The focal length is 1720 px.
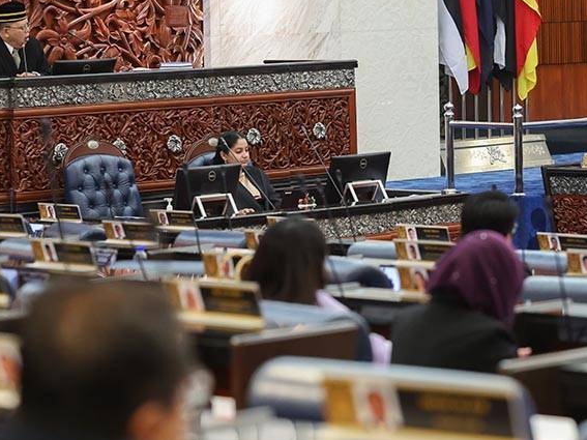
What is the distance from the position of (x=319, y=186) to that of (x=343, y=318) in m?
8.11

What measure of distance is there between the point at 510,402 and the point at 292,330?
5.18 ft

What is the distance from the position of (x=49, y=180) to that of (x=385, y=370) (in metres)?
8.93

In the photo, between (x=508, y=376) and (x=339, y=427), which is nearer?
(x=339, y=427)

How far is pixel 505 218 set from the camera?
5062 mm

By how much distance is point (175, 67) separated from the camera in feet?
39.2

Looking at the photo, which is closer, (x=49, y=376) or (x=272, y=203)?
(x=49, y=376)

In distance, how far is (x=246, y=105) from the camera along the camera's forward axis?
12.1 metres

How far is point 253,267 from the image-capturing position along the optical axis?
4464mm

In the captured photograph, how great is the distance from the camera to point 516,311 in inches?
174

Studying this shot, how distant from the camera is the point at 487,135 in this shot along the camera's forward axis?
16040mm

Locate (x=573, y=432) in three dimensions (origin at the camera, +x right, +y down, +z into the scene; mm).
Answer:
(457, 347, 2797)

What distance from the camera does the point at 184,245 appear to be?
664cm

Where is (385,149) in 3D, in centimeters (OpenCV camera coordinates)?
(76, -58, 1422)

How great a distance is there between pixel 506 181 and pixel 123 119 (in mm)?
3294

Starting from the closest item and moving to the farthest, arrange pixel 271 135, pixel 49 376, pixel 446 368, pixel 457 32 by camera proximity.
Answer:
1. pixel 49 376
2. pixel 446 368
3. pixel 271 135
4. pixel 457 32

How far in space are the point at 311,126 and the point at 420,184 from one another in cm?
165

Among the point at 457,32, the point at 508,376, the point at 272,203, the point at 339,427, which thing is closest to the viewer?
the point at 339,427

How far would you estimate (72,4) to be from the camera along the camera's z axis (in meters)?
13.4

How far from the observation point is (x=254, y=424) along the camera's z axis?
2.40 meters

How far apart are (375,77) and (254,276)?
9.85 m

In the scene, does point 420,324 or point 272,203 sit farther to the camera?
point 272,203

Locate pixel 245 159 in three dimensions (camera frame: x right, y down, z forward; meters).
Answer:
(-0.28, -0.35, 9.93)
